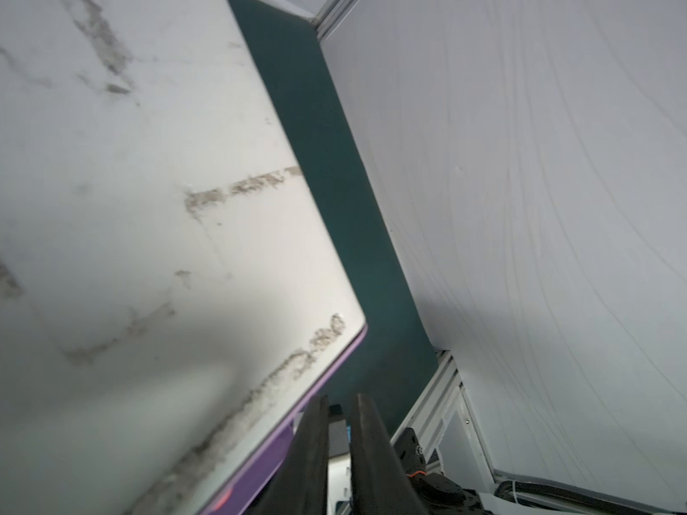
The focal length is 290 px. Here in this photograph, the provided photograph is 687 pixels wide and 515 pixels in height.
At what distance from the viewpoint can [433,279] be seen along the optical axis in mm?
634

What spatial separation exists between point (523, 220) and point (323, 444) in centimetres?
52.6

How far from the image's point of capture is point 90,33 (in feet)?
0.319

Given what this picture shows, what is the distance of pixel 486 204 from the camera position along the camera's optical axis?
0.522 m

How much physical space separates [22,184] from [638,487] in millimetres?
796

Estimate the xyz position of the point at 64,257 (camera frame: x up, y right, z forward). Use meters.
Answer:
(0.000, -0.078, 0.080)

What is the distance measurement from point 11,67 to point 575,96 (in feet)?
1.825

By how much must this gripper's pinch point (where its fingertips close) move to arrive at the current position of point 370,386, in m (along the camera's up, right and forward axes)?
(-0.139, 0.042, 0.356)

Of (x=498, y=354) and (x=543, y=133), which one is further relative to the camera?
(x=498, y=354)

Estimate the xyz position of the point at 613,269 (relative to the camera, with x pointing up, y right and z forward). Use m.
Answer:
(-0.016, 0.398, 0.427)

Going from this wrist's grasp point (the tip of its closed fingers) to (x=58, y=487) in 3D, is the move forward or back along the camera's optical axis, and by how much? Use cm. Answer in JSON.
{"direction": "back", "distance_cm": 2.7}

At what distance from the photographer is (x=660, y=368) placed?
0.422 meters

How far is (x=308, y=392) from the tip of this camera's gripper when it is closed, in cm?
3.2

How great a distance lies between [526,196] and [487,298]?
193 mm

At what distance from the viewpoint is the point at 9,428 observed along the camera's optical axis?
0.066 metres

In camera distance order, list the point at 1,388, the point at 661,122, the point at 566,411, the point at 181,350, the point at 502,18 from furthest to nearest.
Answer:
the point at 566,411 > the point at 502,18 > the point at 661,122 > the point at 181,350 > the point at 1,388

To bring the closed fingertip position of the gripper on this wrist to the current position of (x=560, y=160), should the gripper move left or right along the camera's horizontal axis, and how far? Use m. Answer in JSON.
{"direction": "right", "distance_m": 0.327}

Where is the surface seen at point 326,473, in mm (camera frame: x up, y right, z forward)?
(-56, -5, 81)

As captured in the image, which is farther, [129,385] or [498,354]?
[498,354]

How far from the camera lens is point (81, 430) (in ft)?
0.244

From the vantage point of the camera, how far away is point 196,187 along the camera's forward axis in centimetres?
11.1

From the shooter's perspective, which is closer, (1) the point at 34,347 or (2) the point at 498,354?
(1) the point at 34,347

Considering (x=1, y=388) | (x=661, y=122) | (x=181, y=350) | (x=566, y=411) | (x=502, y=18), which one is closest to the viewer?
(x=1, y=388)

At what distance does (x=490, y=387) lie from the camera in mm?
614

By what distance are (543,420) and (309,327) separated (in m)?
0.637

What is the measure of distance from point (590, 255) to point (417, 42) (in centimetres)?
44.6

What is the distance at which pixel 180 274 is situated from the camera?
10.0 centimetres
